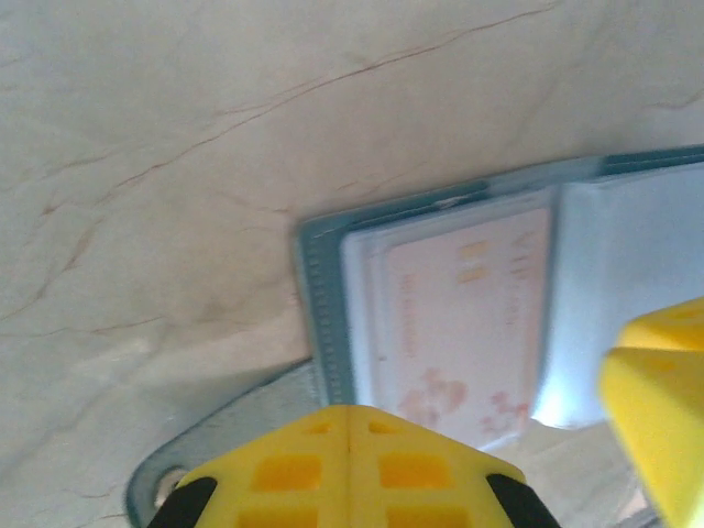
Looking at the spot at (623, 134) and the spot at (319, 70), the camera sits closer to the spot at (319, 70).
The distance from the camera to the spot at (76, 131) comes out to 3 inches.
The spot at (117, 177) appears at a camera distance of 4 inches.
From the viewpoint of this photo, the spot at (584, 439) is 8 inches away.
The spot at (623, 134) and the spot at (76, 131) are 6 inches apart.
